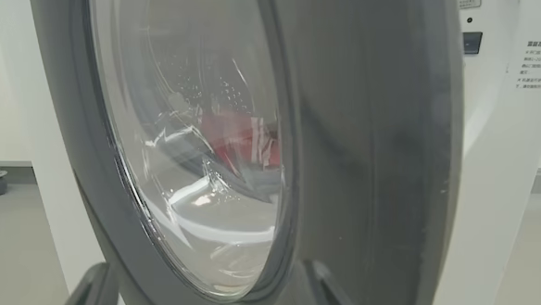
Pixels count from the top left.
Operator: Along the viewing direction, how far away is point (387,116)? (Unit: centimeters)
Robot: 11.4
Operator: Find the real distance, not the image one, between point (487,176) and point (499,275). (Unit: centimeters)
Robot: 14.3
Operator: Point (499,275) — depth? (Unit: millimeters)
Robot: 581
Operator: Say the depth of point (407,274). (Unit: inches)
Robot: 4.8
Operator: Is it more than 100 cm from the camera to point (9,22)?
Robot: no
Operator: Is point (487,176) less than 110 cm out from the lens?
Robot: yes
